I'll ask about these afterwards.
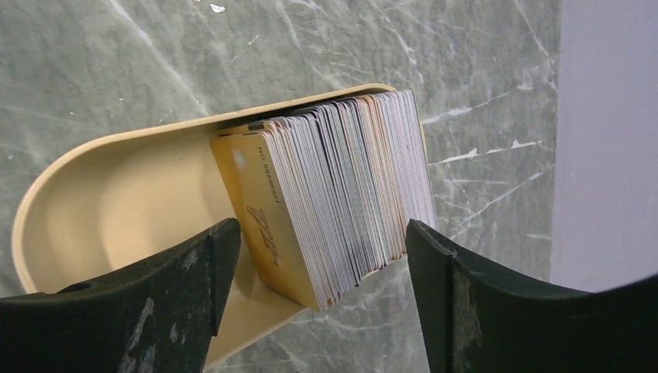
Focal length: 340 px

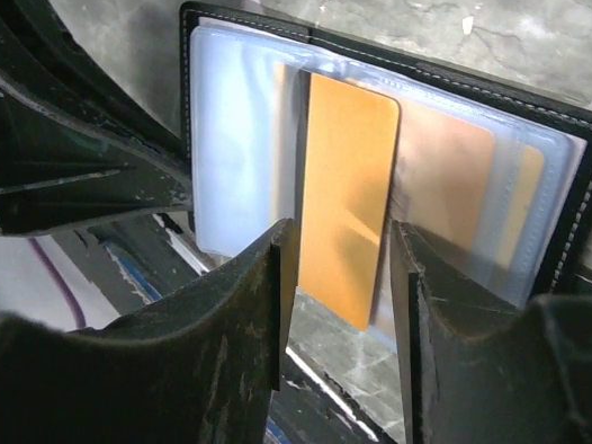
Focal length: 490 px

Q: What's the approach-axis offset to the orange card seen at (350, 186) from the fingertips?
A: 20 mm.
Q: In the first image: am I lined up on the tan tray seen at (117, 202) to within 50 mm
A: No.
